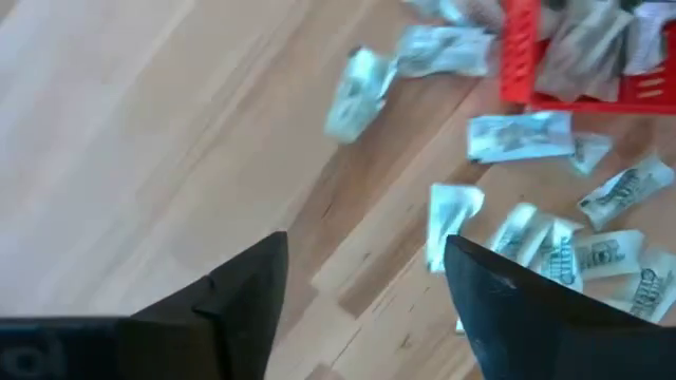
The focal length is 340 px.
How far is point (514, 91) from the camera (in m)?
0.199
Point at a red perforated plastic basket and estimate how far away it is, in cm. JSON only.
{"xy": [646, 90], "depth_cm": 21.2}
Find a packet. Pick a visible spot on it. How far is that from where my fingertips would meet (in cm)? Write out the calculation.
Where the fingertips would meet: at (372, 252), depth: about 11.0 cm
Packet: at (370, 73), depth: about 22.3 cm
Forward = object depth - fingertip depth = 22.3 - 11.0 = 11.3 cm
Right of the fingertips: about 0.9 cm
Down from the fingertips: about -9.7 cm
Straight-line distance = sqrt(forward^2 + right^2 + down^2) = sqrt(11.3^2 + 0.9^2 + (-9.7)^2) = 14.9 cm
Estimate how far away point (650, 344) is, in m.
0.044
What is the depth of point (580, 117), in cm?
23.0
